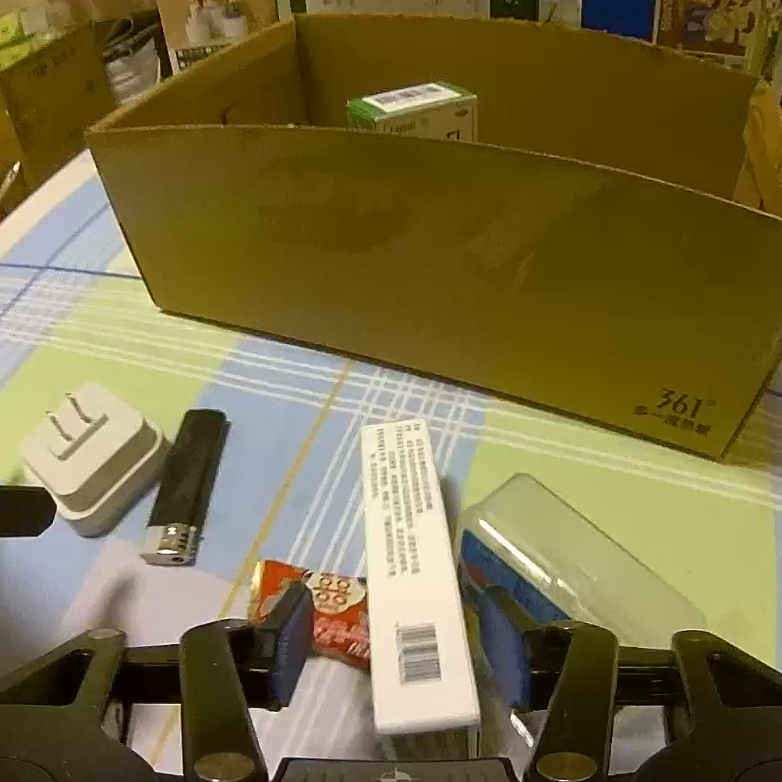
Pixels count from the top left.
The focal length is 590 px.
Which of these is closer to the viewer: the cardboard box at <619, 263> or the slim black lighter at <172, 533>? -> cardboard box
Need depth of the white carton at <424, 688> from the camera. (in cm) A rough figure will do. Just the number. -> 14
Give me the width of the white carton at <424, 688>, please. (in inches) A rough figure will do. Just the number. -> 1
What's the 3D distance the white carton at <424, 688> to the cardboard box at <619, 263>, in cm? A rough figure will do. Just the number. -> 16
